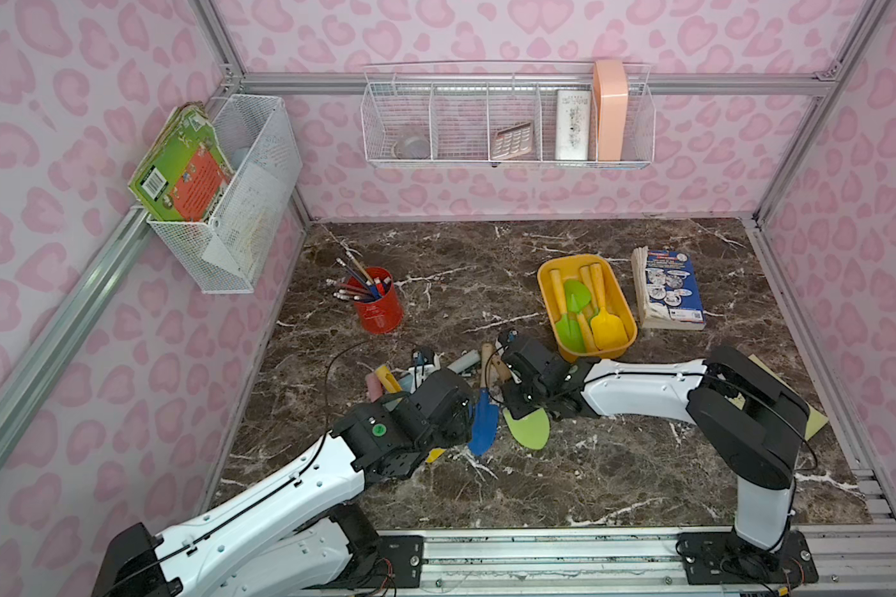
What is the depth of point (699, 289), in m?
1.087
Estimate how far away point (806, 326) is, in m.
1.072
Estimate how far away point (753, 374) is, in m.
0.518
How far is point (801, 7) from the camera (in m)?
0.884
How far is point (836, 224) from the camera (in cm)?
101.2
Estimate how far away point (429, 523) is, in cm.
79.0
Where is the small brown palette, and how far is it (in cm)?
(507, 142), 96.8 cm
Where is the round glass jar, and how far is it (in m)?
(413, 143), 0.945 m
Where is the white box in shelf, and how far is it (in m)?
(574, 108), 0.935 m
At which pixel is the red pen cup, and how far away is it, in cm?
(381, 314), 96.4 cm
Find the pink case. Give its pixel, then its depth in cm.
(609, 77), 83.3 cm
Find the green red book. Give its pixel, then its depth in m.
(186, 171), 0.736 m
